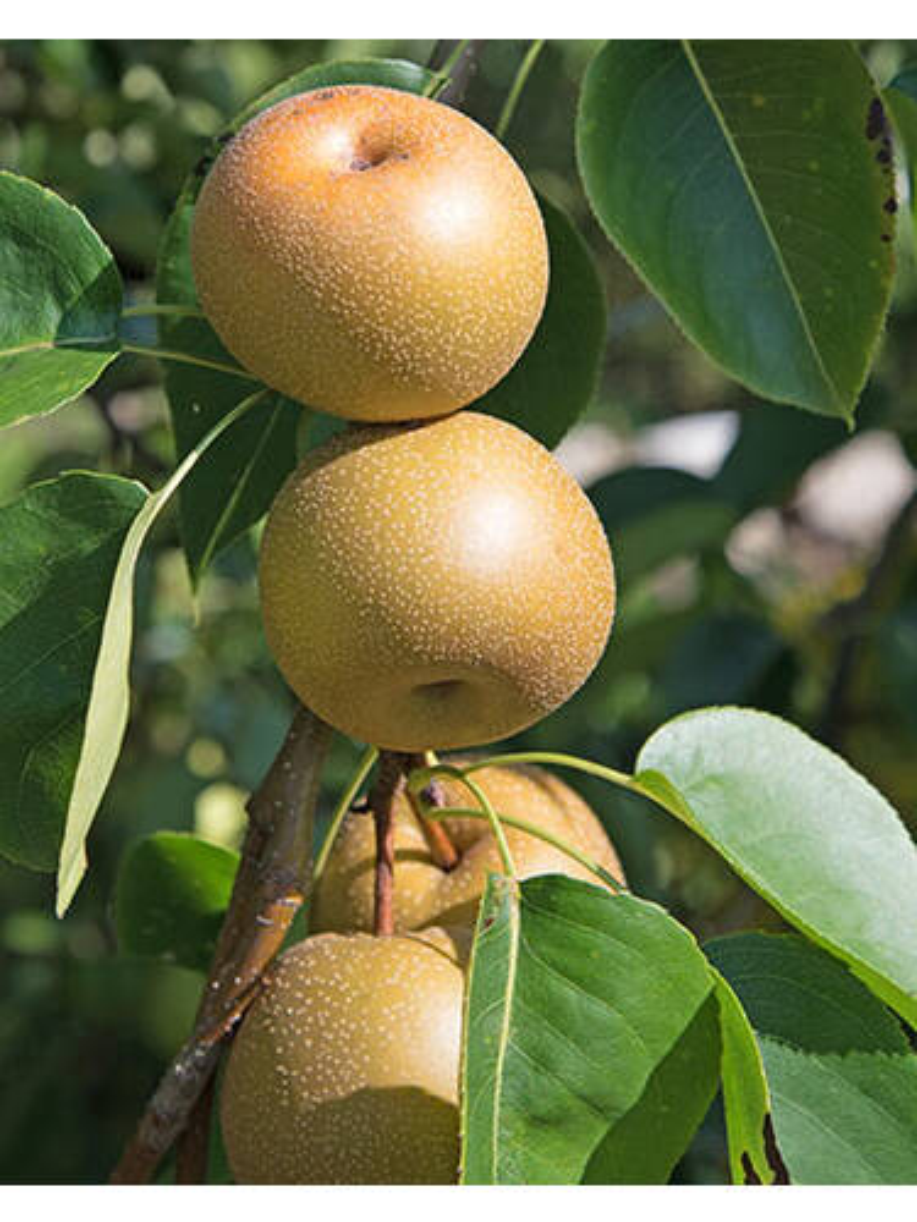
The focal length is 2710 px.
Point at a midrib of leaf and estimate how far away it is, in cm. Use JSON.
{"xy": [766, 226], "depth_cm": 61.7}
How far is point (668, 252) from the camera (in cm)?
61.0
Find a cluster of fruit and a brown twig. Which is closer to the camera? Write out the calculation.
Cluster of fruit: at (397, 585), depth: about 52.6 cm
Brown twig: at (240, 934), depth: about 58.2 cm
Compare the depths: 52.6 < 58.2
Answer: cluster of fruit
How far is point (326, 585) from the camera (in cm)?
53.0
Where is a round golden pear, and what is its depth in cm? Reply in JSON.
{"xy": [370, 252], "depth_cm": 53.0}
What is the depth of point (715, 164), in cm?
62.4
